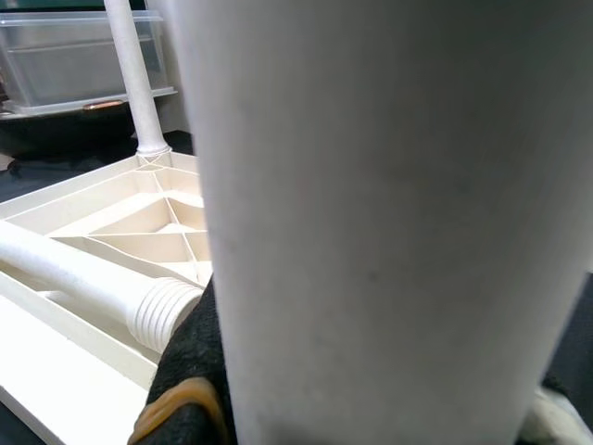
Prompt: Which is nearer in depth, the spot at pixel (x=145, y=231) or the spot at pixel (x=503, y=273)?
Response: The spot at pixel (x=503, y=273), it seems.

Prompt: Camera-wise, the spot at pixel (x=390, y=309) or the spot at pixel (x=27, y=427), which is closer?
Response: Closer: the spot at pixel (x=390, y=309)

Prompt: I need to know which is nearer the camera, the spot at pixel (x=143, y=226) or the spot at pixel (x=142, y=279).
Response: The spot at pixel (x=142, y=279), by the look of it.

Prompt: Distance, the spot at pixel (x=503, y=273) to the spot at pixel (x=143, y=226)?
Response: roughly 406 mm

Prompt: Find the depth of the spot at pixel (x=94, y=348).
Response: The camera is 238 mm from the spot at pixel (x=94, y=348).

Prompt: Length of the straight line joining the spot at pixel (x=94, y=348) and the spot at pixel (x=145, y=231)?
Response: Around 181 mm, point to point.

